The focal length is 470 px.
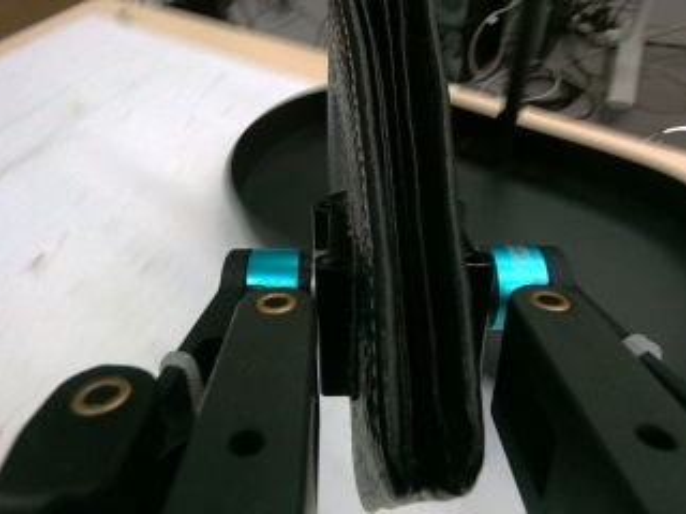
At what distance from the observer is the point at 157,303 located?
0.865ft

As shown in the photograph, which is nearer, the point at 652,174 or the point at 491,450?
the point at 491,450

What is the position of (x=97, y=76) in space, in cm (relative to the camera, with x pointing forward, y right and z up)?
(44.0, -23.2, 17.1)

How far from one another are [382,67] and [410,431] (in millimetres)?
59

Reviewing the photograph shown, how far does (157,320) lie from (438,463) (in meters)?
0.216

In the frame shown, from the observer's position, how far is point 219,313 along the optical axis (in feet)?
0.277

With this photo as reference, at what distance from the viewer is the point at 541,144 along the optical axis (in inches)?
11.16

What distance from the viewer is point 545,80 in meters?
1.433

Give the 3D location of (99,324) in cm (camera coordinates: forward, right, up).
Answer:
(25.8, -13.4, -3.7)

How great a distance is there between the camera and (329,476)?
19.7cm

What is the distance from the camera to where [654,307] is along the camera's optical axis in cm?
23.2

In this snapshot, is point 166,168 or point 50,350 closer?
point 50,350

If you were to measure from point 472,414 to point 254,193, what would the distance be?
25.9 cm

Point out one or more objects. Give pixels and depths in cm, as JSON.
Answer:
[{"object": "black wallet", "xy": [399, 215], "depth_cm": 7.6}]

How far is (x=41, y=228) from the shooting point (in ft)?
1.024

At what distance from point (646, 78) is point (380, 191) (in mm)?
1711

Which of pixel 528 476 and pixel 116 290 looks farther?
pixel 116 290

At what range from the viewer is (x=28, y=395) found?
0.235 m
